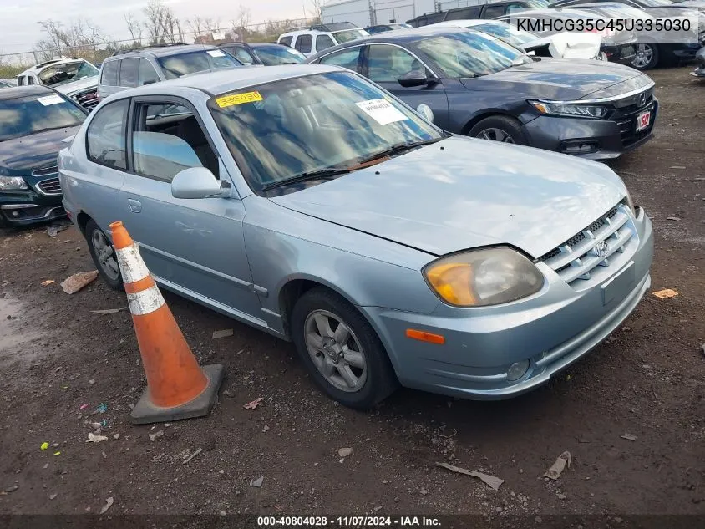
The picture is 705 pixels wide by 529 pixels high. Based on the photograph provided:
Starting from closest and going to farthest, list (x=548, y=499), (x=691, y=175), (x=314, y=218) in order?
(x=548, y=499)
(x=314, y=218)
(x=691, y=175)

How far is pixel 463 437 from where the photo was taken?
9.45ft

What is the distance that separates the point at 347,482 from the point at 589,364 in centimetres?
149

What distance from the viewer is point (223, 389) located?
3.59 metres

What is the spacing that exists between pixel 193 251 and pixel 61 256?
362cm

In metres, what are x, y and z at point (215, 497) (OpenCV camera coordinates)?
(-0.64, 1.08, 2.74)

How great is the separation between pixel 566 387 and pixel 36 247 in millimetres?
6297

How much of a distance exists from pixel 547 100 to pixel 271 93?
3.27 m

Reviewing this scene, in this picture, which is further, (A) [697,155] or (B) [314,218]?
(A) [697,155]

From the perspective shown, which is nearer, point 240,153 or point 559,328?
point 559,328

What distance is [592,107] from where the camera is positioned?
576cm

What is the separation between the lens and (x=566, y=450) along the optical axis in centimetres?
268

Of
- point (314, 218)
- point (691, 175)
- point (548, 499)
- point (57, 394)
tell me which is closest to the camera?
point (548, 499)

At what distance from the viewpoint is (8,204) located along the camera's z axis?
736cm

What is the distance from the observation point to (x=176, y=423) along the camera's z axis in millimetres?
3341

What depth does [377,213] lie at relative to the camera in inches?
113

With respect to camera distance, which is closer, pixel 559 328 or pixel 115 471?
pixel 559 328

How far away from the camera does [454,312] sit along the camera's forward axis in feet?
8.17

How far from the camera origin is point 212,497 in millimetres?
2748

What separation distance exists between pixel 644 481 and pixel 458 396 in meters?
0.82

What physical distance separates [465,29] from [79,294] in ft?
17.7

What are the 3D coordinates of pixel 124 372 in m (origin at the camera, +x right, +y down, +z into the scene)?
(-1.52, 0.72, 3.95)

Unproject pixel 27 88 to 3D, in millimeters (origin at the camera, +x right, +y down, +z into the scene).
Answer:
(-5028, -2730, 9160)
